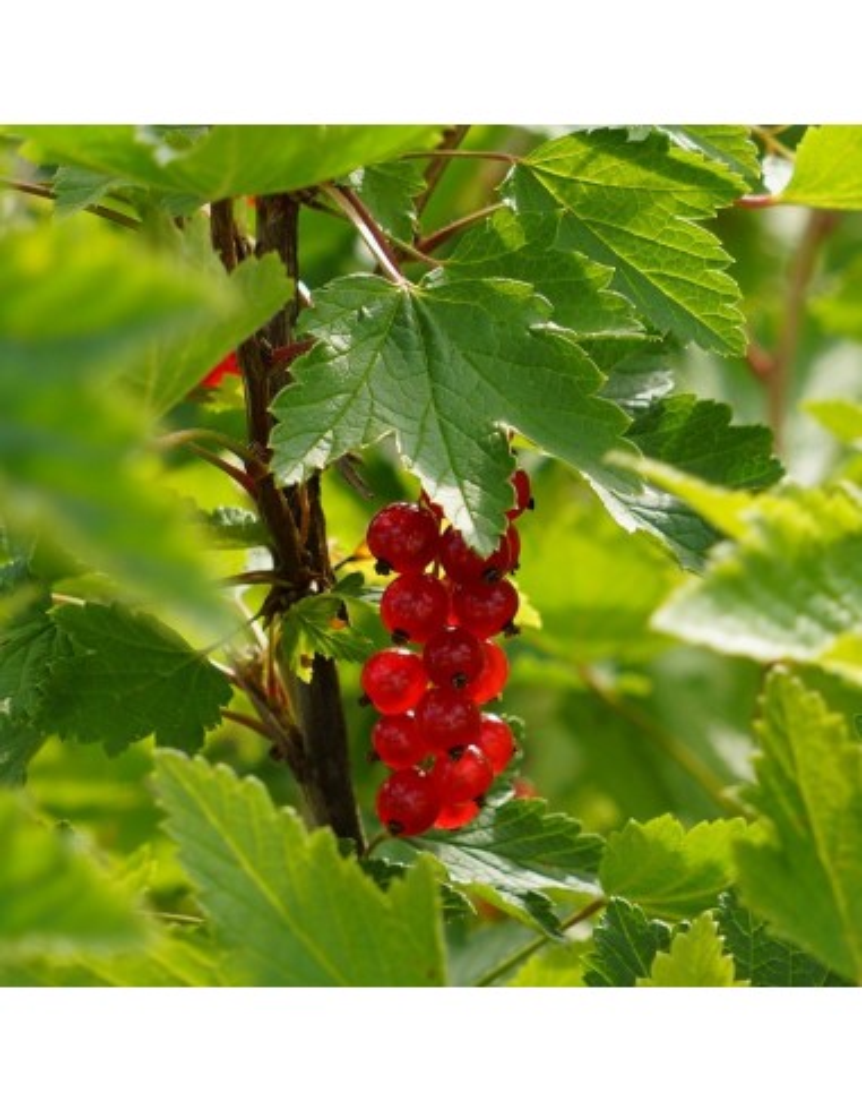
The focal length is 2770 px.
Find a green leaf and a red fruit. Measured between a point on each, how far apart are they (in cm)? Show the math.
Green leaf: pixel (225, 152), depth ≈ 28.9 cm
Red fruit: pixel (473, 562), depth ≈ 34.1 cm
Offset in the image plane ≈ 5.0 cm
Depth offset = 34.1 − 28.9 = 5.2 cm
Straight-line distance = √(offset in the image plane² + depth offset²) = √(5.0² + 5.2²) = 7.2 cm
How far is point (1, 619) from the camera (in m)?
0.35
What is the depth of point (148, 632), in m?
0.35
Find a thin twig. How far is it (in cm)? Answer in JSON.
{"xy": [537, 945], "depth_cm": 35.4}
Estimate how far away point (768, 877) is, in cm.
25.1
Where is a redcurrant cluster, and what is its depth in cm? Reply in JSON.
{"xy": [440, 664], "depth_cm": 34.7}
